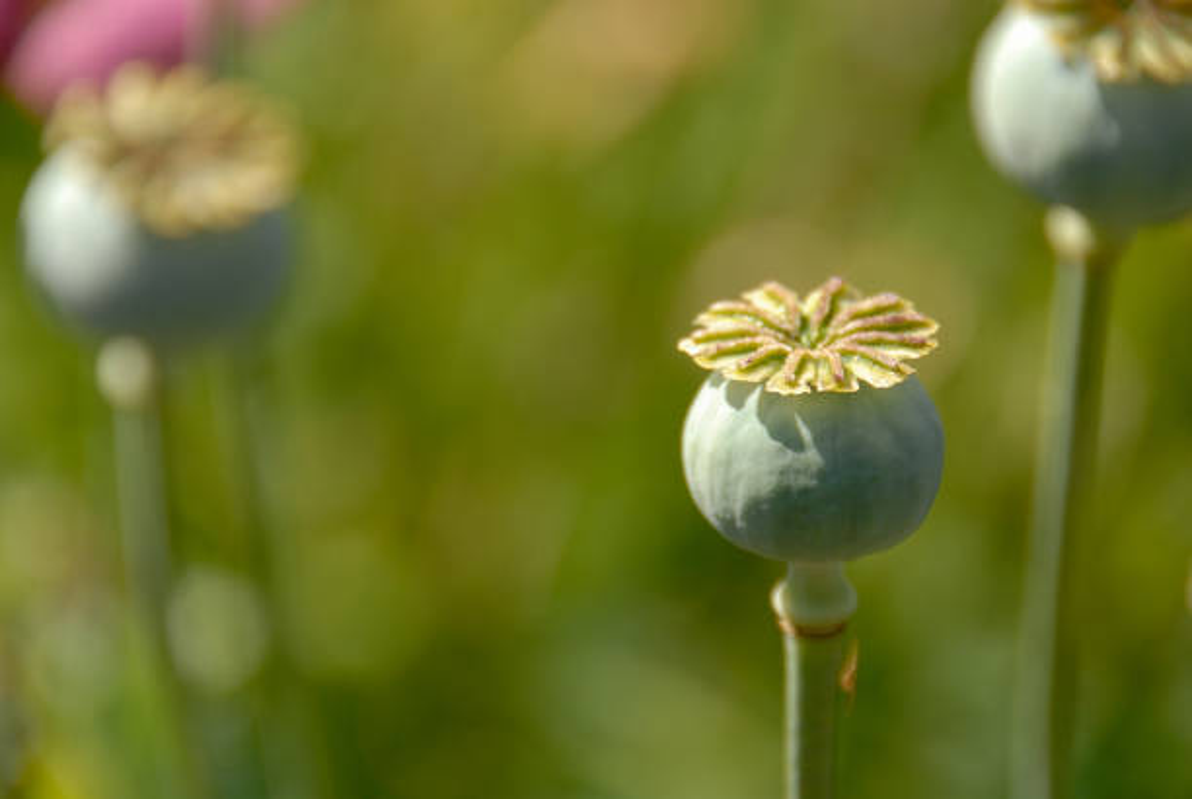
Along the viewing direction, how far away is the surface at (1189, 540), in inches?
15.8in.
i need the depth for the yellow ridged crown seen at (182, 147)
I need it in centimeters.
31.9cm.
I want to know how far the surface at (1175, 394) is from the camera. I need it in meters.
0.417m.
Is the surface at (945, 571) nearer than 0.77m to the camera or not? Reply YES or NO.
YES.
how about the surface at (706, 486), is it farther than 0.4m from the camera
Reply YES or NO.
NO.
